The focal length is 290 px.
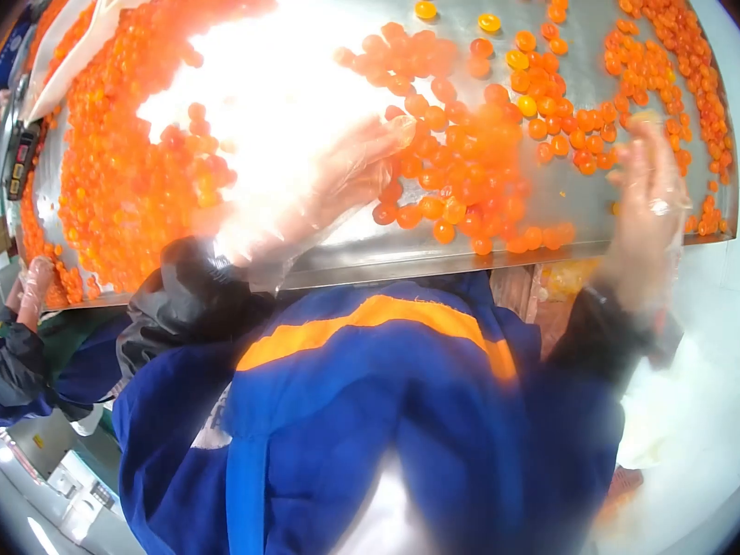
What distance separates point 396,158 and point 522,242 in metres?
0.17

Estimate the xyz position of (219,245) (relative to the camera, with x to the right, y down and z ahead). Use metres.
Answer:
(-0.128, -0.026, 0.219)

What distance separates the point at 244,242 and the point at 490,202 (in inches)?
9.90

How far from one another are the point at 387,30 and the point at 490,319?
1.091ft

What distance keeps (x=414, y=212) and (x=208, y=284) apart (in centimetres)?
22.0

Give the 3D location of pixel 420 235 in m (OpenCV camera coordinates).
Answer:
(0.057, -0.048, 0.319)

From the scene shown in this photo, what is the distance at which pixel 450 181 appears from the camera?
28.8 cm

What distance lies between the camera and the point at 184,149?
0.29 meters

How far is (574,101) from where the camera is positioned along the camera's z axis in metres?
0.23

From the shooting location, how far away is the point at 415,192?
305mm

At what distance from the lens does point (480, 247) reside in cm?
31.0

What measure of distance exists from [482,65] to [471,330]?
0.28 m

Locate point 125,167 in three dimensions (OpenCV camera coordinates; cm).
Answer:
(-39.4, -17.5, 31.0)

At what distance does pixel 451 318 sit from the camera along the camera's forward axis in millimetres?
221

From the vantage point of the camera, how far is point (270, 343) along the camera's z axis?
0.21 meters

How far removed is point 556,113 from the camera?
237 millimetres

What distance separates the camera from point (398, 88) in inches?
10.26
